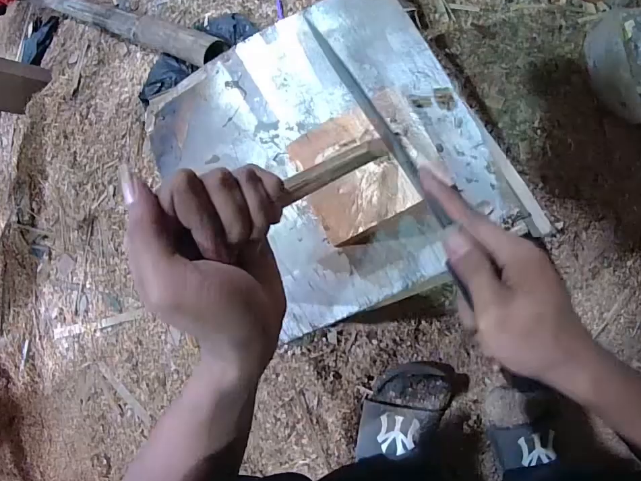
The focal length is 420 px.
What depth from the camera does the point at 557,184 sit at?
1.572 feet

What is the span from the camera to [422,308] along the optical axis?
523mm

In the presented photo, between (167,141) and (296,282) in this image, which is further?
(167,141)

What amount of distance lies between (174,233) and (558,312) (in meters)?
0.226

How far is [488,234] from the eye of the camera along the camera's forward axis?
25.5cm

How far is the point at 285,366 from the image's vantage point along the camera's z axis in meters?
0.599

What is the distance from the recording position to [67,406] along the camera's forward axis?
805 mm

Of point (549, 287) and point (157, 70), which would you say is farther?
point (157, 70)

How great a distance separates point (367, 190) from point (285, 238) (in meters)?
0.097

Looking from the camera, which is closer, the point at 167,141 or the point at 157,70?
the point at 167,141

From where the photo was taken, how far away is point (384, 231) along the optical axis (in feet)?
1.222

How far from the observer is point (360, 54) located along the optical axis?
38.7cm

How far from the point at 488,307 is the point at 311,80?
0.927 feet

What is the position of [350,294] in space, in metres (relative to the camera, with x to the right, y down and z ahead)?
(0.027, 0.049, 0.374)

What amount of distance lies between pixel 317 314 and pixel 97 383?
0.647 metres

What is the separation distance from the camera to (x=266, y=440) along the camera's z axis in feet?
1.935

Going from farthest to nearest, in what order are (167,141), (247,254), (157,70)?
(157,70)
(167,141)
(247,254)

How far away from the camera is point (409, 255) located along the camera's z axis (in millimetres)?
365

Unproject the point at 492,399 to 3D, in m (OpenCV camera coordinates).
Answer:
(0.220, 0.204, 0.472)

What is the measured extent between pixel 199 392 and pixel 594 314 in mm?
492

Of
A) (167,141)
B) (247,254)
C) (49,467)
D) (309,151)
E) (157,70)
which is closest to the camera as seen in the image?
(247,254)

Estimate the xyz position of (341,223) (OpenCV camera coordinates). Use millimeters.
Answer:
(17, -14, 343)

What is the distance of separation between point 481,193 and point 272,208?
8.26 inches
